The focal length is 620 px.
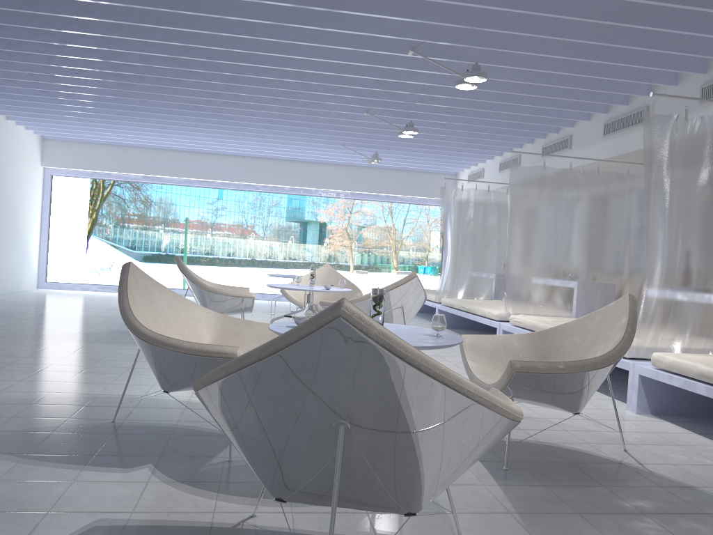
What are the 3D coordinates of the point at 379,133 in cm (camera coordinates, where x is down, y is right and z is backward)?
(-174, 29, -800)

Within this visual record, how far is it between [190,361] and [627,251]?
509 centimetres

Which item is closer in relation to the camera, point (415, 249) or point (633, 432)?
point (633, 432)

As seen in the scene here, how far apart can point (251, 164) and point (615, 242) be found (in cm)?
638

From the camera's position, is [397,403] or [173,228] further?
[173,228]

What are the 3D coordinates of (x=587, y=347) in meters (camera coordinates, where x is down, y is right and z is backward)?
(0.39, 1.12, -3.01)

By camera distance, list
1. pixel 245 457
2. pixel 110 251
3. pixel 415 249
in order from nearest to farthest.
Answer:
1. pixel 245 457
2. pixel 110 251
3. pixel 415 249

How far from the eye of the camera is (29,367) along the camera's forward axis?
157 inches

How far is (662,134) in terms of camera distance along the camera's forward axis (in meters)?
3.81

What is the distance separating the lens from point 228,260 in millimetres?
12275

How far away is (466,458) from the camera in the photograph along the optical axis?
1.49m

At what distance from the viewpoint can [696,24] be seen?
4.04 m

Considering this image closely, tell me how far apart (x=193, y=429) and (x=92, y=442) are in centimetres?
45

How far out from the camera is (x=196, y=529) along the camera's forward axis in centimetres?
185

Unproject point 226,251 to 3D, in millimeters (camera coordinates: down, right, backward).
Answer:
(-325, -2580, -12266)

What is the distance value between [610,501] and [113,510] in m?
1.75

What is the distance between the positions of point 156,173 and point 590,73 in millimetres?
7438

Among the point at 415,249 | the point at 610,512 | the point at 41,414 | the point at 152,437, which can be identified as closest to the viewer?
the point at 610,512

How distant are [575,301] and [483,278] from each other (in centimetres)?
225

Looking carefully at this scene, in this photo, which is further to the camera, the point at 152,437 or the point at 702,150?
the point at 702,150

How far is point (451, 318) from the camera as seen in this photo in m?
8.17

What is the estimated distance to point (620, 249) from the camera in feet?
20.3

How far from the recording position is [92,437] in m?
2.65
